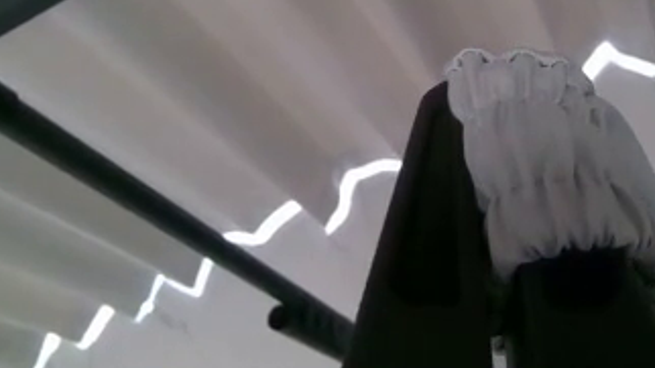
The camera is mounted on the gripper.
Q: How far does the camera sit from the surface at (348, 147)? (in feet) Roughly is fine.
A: 5ft
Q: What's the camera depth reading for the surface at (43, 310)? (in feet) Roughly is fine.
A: 6ft
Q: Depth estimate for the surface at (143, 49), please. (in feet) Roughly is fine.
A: 4ft
